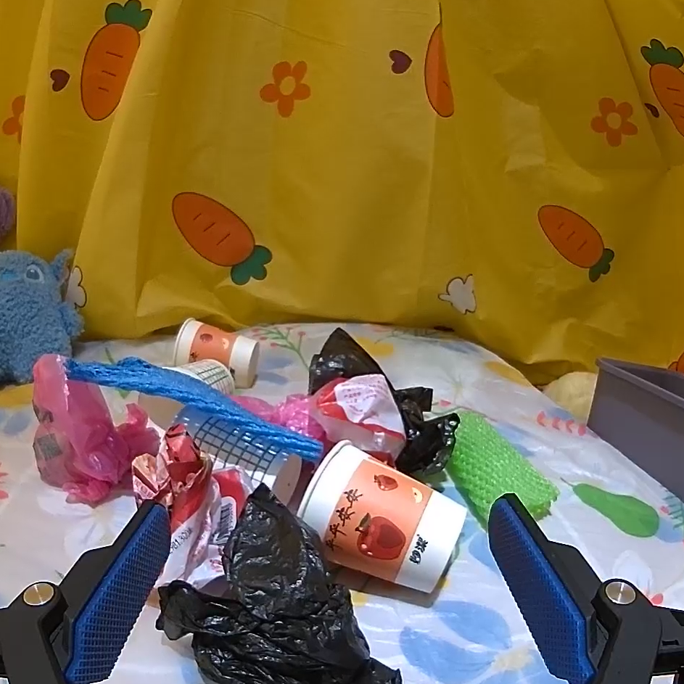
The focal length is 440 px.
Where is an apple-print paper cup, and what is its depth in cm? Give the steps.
Pixel: (381, 522)
Endpoints: (353, 568), (405, 475)
Apparent span = sqrt((405 - 353)^2 + (568 - 475)^2) = 107 px
True span: about 5.7 cm
Distance = focal length * true span / apparent span = 440 * 5.7 / 107 = 23.4 cm
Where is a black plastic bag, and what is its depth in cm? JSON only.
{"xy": [284, 643], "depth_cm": 15.8}
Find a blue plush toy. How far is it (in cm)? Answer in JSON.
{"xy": [10, 316], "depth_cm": 41.0}
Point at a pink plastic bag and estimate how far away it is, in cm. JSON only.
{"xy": [83, 453], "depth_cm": 25.8}
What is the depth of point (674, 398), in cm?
31.6
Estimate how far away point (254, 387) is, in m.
0.471
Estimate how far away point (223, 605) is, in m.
0.164
